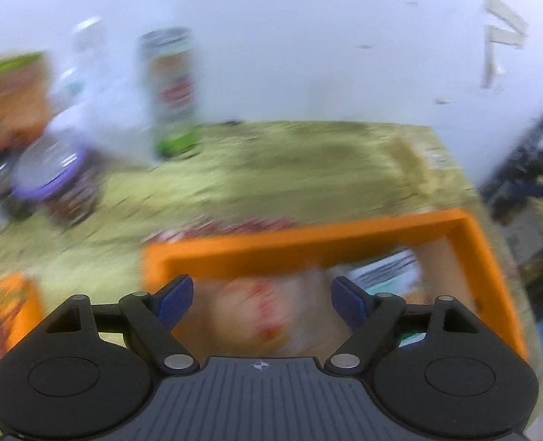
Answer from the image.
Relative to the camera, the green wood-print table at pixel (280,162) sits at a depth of 39.1cm.
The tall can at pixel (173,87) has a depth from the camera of 26.9cm.
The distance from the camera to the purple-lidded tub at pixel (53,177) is 23.0cm.
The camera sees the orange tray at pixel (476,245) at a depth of 29.7cm.
